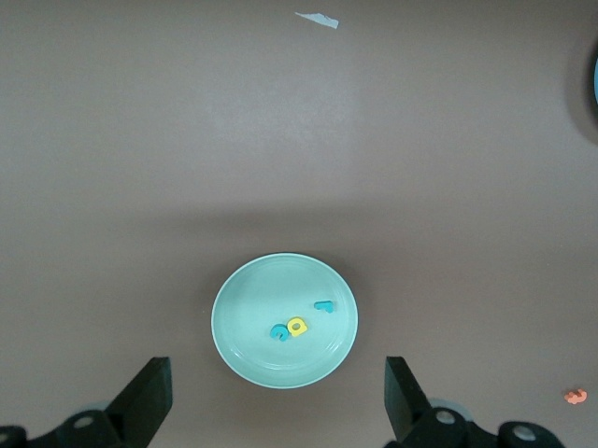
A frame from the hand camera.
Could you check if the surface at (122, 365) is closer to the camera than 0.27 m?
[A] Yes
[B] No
B
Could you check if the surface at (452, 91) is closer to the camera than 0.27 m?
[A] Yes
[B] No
B
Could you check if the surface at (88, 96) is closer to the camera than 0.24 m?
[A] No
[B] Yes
A
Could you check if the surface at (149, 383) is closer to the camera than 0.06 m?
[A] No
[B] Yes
A
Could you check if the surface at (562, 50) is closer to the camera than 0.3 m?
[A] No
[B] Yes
A
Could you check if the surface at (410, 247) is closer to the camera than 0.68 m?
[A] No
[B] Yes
B
